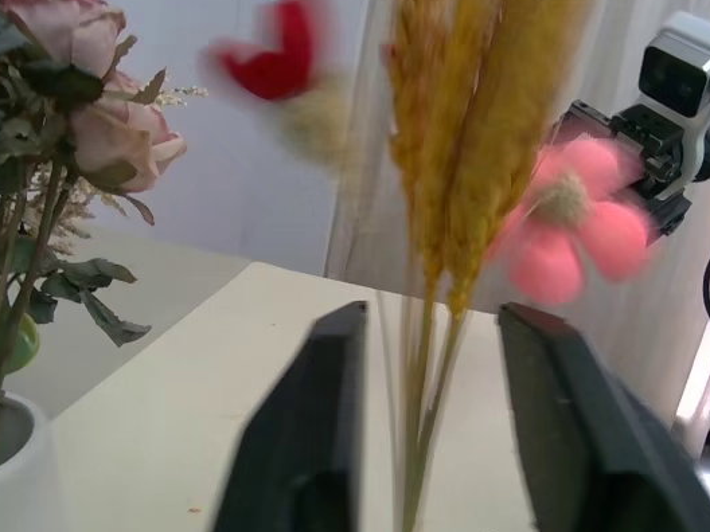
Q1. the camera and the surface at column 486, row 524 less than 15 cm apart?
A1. nope

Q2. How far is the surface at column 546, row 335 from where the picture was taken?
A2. The surface at column 546, row 335 sits about 8.0 cm away.

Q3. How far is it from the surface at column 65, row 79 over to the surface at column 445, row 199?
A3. Looks like 13.8 cm.

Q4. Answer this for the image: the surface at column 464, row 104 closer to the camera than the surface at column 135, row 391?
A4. yep

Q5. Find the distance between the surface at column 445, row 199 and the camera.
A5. Depth: 9.4 cm.

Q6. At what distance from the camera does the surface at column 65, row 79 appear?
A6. It's 16.9 cm away.

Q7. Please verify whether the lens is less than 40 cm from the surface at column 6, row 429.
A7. yep

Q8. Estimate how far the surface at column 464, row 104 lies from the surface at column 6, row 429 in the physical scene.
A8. That's roughly 19.3 cm.

